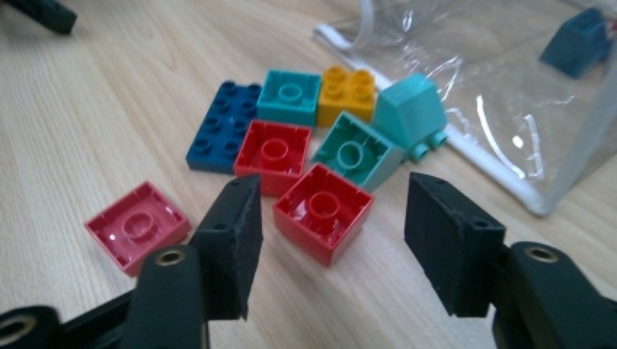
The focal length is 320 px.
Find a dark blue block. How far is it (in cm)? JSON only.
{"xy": [576, 48], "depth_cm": 22.3}
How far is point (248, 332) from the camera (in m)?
0.125
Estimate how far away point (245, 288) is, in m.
0.078
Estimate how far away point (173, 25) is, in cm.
25.7
